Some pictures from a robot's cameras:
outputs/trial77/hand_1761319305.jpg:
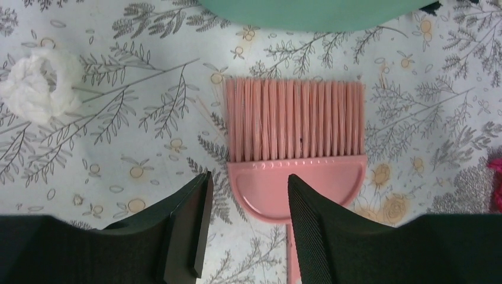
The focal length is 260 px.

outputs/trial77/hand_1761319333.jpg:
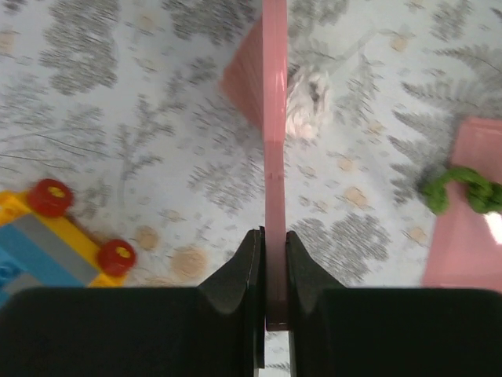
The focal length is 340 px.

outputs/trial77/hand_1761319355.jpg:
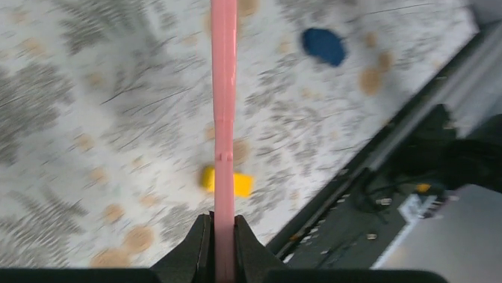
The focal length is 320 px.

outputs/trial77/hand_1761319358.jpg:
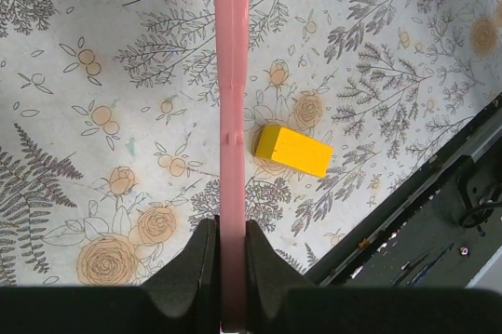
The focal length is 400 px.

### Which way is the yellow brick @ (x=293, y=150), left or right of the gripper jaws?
right

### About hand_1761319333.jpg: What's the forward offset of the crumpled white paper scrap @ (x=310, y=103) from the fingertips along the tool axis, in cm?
10.6

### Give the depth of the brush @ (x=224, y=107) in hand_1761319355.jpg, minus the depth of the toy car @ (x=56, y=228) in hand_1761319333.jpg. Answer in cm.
-10.3

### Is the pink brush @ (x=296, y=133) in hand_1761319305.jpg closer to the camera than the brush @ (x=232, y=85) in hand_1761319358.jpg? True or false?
false

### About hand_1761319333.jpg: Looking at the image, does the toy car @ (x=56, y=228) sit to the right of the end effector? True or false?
false

